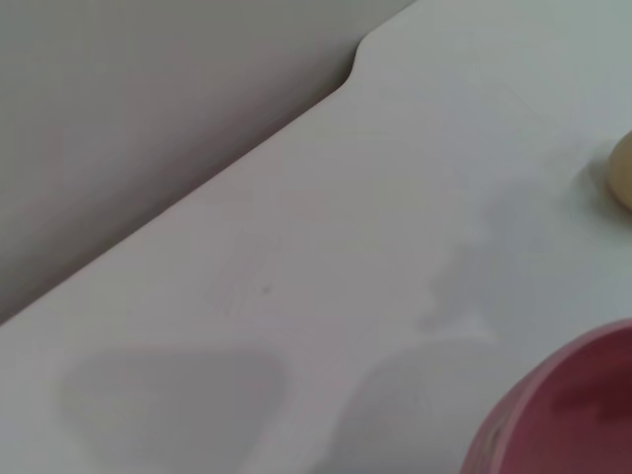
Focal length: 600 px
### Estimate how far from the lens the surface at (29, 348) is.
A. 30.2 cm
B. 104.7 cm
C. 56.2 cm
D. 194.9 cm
A

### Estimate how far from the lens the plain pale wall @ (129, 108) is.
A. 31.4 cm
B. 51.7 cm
A

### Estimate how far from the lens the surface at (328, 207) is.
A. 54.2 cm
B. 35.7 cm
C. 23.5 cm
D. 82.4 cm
B

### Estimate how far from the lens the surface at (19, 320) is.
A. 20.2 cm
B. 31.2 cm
B

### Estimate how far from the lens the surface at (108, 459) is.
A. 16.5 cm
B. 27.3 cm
B

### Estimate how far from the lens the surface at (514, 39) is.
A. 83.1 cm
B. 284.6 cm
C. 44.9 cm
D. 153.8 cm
C

